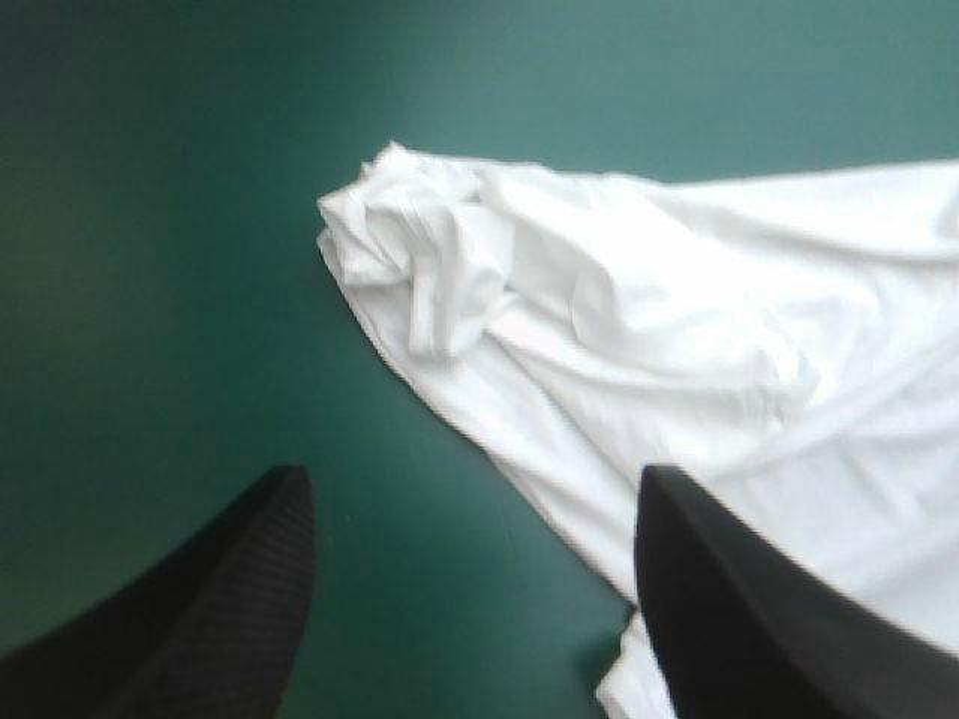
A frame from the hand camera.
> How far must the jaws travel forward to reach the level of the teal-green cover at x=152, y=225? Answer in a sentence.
In the gripper's forward direction, the gap from the tips to the teal-green cover at x=152, y=225 measures 28.3 cm.
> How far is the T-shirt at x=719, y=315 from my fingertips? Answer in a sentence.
Distance from the claw tips to the T-shirt at x=719, y=315 is estimated at 29.6 cm.
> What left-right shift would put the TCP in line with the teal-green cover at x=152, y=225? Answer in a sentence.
The lateral move that lines the hand up with the teal-green cover at x=152, y=225 is 16.7 cm left.
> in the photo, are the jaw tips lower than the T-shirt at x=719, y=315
Yes.
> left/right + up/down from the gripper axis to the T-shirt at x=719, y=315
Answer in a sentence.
To line the gripper up with the T-shirt at x=719, y=315 in its own frame, it should move 12.8 cm right and 6.1 cm down.
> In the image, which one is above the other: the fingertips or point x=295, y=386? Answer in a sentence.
In the image, point x=295, y=386 is above the fingertips.
